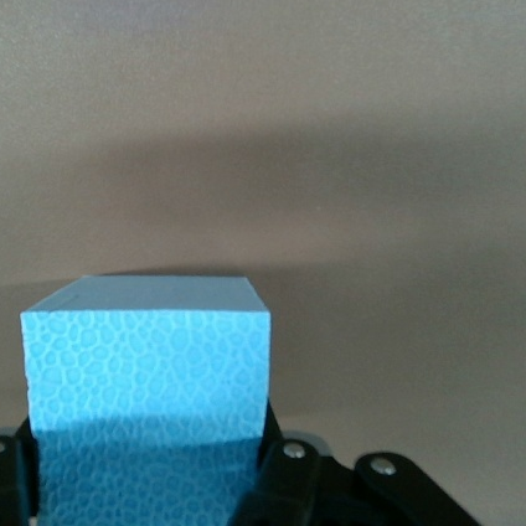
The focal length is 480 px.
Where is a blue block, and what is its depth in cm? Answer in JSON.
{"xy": [147, 367], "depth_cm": 10.9}
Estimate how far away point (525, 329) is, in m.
0.18
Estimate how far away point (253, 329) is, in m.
0.11
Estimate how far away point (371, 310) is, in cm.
17.5
